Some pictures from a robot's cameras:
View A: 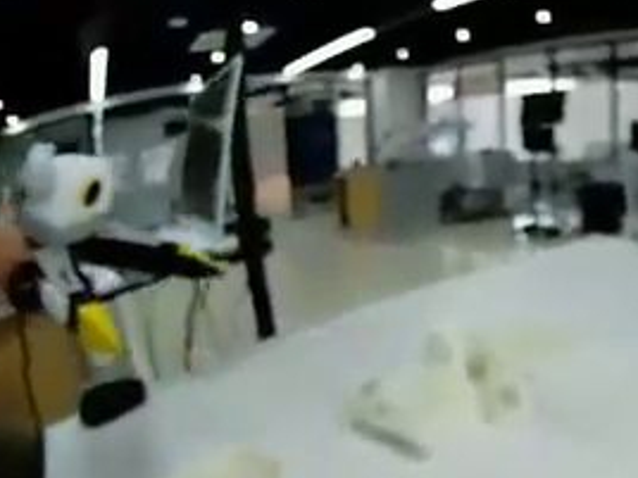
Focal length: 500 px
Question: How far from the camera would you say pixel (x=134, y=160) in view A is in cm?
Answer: 635.5 cm.

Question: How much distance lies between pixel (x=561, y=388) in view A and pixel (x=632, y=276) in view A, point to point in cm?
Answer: 45.8 cm.

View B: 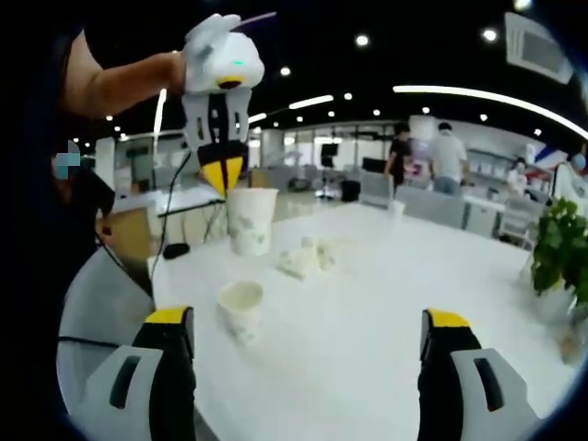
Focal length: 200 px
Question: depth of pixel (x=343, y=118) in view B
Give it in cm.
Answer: 538.7 cm.

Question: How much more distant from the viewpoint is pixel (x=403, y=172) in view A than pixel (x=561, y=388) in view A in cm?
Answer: 517.5 cm.

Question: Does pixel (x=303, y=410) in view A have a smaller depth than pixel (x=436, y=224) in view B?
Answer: Yes.

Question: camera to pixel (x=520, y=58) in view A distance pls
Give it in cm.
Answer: 551.2 cm.

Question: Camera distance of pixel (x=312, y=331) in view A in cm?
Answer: 74.6 cm.

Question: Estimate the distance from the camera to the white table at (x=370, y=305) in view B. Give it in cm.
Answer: 36.3 cm.

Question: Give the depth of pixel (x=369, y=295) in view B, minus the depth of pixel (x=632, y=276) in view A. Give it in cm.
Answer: -37.1 cm.

